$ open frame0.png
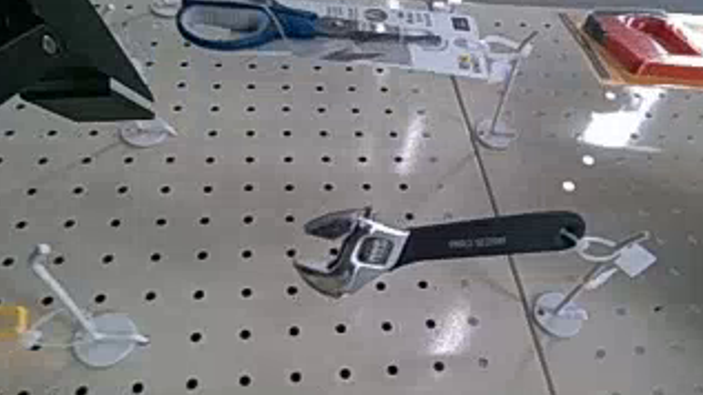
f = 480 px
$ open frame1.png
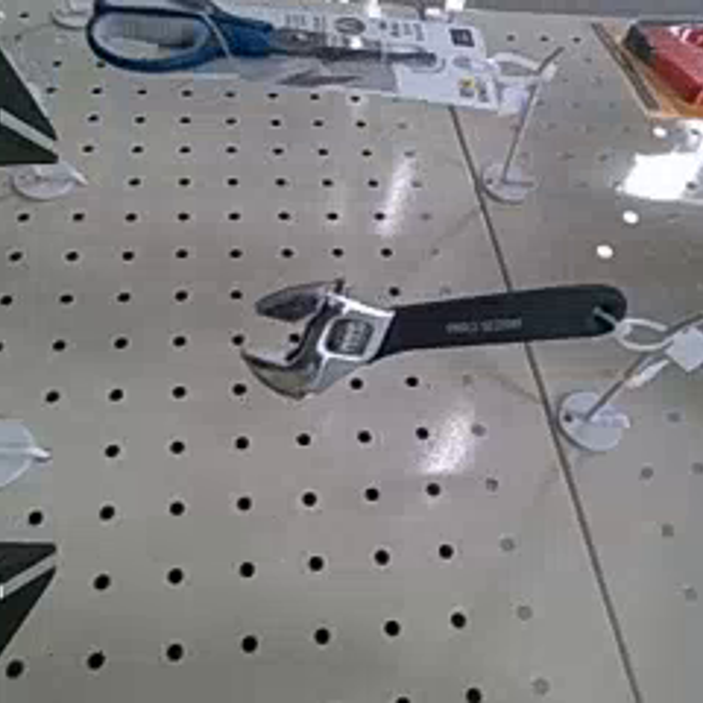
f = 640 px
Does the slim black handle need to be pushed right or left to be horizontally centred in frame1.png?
Left
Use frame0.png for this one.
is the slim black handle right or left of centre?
Right
